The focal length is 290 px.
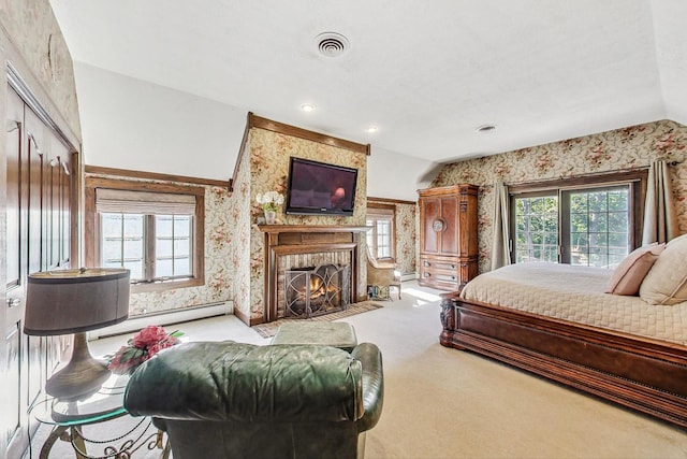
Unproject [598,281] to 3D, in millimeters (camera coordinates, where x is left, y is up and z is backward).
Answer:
(-2374, -480, -2738)

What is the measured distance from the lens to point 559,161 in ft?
15.7

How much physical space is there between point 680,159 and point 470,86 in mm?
3222

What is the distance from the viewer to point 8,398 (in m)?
1.36

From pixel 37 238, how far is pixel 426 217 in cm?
573

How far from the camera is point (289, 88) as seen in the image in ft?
9.57

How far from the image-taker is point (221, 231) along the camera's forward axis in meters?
4.25

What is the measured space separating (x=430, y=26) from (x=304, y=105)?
1691 millimetres

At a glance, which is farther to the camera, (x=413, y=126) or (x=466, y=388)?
(x=413, y=126)

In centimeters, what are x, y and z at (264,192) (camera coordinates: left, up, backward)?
(102, 47, -382)

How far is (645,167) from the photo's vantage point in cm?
399

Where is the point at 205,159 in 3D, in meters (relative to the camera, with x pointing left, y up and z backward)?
(1.79, 0.91, -3.82)

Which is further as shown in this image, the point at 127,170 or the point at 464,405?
the point at 127,170

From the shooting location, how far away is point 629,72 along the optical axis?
2.62 meters

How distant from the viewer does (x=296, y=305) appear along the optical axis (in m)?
4.11

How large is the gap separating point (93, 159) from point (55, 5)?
6.24 feet

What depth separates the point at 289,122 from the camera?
3.87 metres

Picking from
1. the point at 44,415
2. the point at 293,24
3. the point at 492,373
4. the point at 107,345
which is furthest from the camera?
the point at 107,345

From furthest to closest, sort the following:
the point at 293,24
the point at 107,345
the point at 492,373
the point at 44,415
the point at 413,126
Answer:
1. the point at 413,126
2. the point at 107,345
3. the point at 492,373
4. the point at 293,24
5. the point at 44,415

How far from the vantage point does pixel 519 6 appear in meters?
1.84

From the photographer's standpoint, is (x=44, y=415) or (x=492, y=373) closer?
(x=44, y=415)

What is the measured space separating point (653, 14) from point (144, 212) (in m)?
4.97

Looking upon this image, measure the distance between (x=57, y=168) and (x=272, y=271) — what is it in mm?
2276
